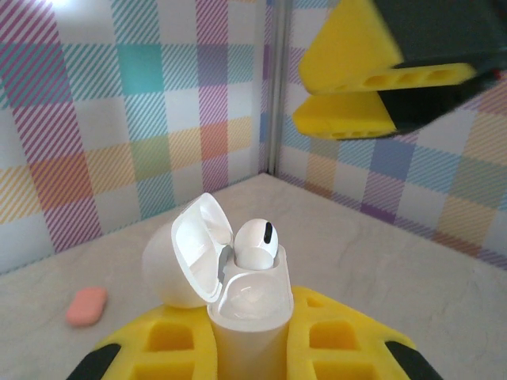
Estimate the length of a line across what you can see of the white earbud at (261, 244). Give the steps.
Actual size ≈ 1.4 cm
Edges: (234, 244), (277, 244)
Size in pixels = 277 − 234 = 43 px
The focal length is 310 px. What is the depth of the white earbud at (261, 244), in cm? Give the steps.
Distance = focal length × actual size ÷ size in pixels = 310 × 1.4 ÷ 43 = 10.1 cm
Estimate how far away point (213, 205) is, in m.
0.110
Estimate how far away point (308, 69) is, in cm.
13.0
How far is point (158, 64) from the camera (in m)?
0.605
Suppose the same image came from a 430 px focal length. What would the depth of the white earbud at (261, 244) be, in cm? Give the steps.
Distance = focal length × actual size ÷ size in pixels = 430 × 1.4 ÷ 43 = 14.0 cm
